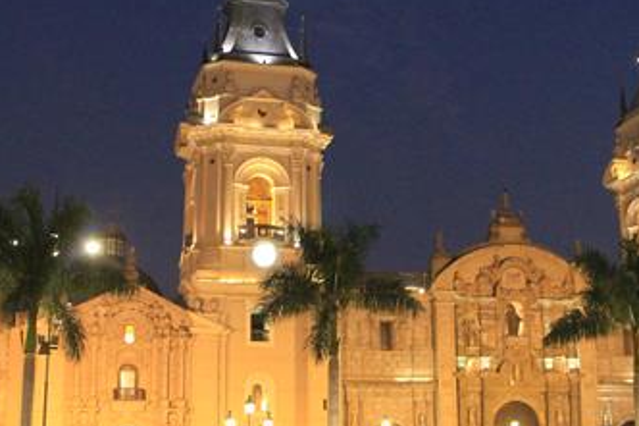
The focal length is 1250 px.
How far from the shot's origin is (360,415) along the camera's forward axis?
62958mm

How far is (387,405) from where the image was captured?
208 ft

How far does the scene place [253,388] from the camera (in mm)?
62063

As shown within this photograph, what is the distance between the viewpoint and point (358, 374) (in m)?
63.6

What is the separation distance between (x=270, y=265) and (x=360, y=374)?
720 centimetres

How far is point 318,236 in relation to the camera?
4712 centimetres

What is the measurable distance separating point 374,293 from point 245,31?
24.8 metres

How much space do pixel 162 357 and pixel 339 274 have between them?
16.7 metres

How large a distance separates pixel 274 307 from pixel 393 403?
18.2 metres

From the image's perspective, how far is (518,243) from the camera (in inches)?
2614

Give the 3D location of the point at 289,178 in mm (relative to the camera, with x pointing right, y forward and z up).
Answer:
(-1525, 65445, 1805)

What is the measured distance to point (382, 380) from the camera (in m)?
63.7

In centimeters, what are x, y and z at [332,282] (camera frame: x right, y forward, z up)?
(49, 4669, -258)

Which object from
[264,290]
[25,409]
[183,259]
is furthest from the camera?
[183,259]

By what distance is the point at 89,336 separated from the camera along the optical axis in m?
59.7

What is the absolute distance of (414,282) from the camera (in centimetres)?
6741

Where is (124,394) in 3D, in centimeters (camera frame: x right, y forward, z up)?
(-911, 5961, -847)

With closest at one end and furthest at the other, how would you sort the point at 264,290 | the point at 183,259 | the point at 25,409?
the point at 25,409 → the point at 264,290 → the point at 183,259

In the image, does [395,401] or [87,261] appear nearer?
[87,261]

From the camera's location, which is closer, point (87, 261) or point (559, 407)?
point (87, 261)

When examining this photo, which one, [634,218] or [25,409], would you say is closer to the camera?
[25,409]

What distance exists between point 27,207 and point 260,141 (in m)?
25.1

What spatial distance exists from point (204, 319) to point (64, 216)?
21004 mm
